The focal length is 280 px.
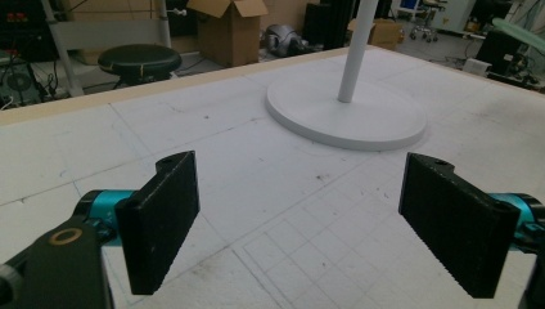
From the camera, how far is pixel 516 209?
6.3 centimetres

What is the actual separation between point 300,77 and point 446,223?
37.6cm

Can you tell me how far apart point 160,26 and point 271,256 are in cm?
196.9

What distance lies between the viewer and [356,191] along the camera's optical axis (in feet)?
0.797

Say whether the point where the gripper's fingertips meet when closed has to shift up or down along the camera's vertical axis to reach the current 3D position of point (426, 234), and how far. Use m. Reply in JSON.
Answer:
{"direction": "down", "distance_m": 0.019}

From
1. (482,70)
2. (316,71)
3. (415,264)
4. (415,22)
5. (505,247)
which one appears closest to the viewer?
(505,247)

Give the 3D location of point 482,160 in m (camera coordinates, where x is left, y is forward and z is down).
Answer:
(-0.228, 0.300, 0.006)

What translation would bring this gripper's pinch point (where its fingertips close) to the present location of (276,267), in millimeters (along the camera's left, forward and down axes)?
(7, 65, 64)

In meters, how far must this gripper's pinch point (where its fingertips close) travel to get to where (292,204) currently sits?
0.116

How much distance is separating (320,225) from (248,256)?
5.9cm

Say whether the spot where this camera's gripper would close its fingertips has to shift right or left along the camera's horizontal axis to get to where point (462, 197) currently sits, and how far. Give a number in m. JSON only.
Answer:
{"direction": "right", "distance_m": 0.040}

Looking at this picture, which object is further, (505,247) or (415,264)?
(415,264)

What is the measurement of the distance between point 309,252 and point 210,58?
255.9 cm

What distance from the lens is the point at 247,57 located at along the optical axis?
93.28 inches

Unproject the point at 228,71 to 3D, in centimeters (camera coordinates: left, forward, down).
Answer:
(7.4, 46.4, -13.8)

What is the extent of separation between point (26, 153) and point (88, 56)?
2266 millimetres

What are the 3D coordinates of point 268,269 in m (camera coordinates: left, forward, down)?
(0.003, 0.176, 0.073)

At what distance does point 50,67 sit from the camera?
1.907 m

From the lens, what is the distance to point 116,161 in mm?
250

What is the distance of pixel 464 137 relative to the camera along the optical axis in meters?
0.341

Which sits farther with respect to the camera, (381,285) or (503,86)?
(503,86)

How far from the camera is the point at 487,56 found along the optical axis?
8.938 ft

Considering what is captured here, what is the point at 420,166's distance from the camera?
9.3cm

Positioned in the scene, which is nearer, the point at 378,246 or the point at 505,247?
the point at 505,247

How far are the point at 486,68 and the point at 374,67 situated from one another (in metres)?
2.812

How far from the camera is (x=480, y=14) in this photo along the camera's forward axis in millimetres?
3697

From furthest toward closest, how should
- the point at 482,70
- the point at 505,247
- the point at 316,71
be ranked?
the point at 482,70, the point at 316,71, the point at 505,247
